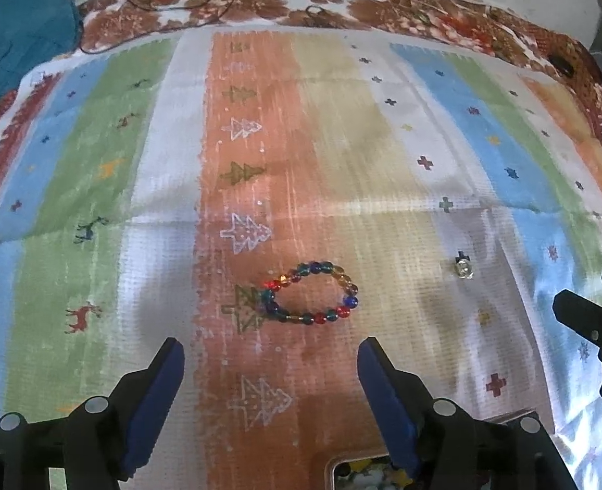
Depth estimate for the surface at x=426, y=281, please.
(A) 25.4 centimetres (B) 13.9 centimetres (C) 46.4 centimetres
A
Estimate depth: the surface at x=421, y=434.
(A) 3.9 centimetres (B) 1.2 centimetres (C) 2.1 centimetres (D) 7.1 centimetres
D
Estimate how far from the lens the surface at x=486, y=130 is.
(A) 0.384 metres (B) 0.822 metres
A
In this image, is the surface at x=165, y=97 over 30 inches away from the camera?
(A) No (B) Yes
A
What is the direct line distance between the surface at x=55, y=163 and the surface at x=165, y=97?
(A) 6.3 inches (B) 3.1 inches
A
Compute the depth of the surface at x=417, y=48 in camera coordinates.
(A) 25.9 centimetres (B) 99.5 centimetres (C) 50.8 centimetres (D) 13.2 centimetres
C
